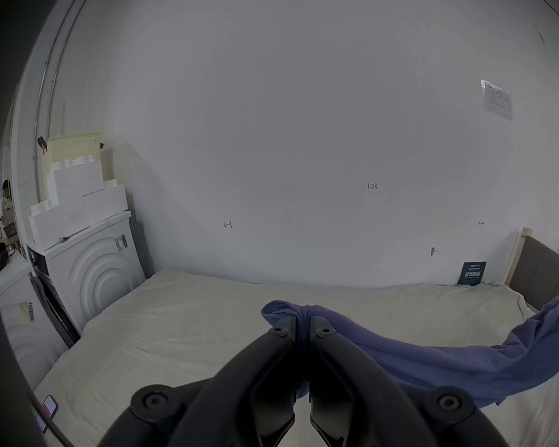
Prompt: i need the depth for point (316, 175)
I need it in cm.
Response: 81.3 cm.

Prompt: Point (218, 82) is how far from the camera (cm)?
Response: Point (218, 82) sits about 77.8 cm away.

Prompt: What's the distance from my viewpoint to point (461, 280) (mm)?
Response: Depth: 771 mm.

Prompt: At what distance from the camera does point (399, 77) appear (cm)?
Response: 60.1 cm from the camera.

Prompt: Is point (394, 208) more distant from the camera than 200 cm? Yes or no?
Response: no

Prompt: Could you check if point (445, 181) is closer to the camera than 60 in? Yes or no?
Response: yes

